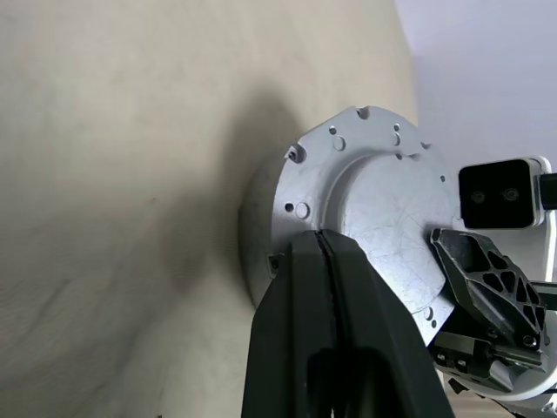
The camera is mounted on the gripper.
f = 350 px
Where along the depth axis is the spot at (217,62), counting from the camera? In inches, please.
5 inches

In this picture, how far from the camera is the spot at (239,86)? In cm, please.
15 centimeters

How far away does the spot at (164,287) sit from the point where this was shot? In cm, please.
10 centimeters

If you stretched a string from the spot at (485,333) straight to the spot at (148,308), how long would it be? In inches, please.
5 inches

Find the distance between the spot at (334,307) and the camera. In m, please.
0.07 meters

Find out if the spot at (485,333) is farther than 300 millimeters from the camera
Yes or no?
No

